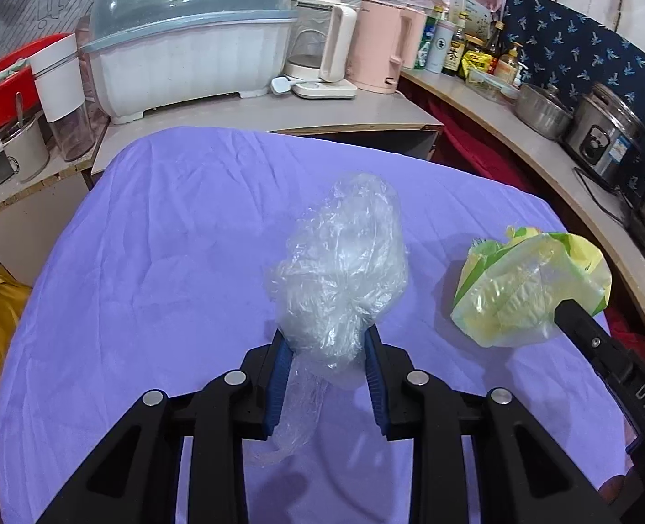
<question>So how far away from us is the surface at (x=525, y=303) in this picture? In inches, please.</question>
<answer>About 5.4 inches</answer>
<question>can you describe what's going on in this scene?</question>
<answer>a black two-jaw gripper is holding a crumpled clear plastic bag over a table covered in a purple cloth. a green and yellow plastic bag sits to the right, with another black gripper arm reaching in near it. counters behind the table hold kitchen stuff like a pink kettle, bottles, metal pots and a white dish container.</answer>
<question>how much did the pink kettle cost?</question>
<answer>i can't tell its price from the photo.</answer>
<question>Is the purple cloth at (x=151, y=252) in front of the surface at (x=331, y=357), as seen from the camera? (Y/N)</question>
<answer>N</answer>
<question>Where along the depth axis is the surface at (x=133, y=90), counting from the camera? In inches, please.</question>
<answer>About 13.0 inches</answer>
